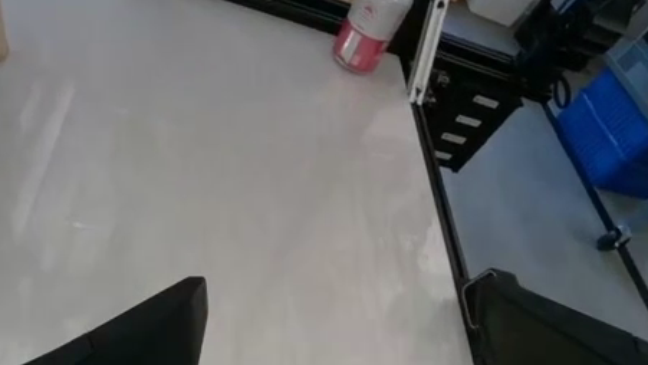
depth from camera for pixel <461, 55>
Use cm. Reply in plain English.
The camera is separated from pixel <461, 55> by 77.2 cm.
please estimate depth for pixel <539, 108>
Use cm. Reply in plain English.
Pixel <539, 108> appears at a camera distance of 286.6 cm.
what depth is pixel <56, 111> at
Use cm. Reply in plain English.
From where the picture was taken, pixel <56, 111> is about 41.2 cm away.
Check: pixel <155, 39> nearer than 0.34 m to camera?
No
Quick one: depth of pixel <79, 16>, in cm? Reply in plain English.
Pixel <79, 16> has a depth from the camera of 50.4 cm.
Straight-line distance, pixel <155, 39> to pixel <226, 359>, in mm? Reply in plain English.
Between pixel <155, 39> and pixel <226, 359>, the distance is 375 mm.
